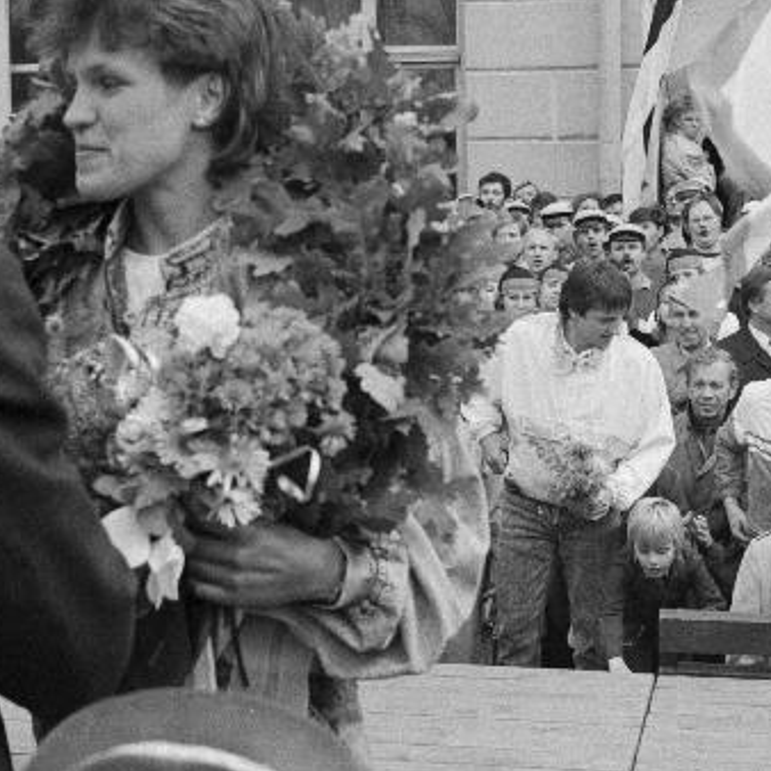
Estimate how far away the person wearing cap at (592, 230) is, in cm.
940.6
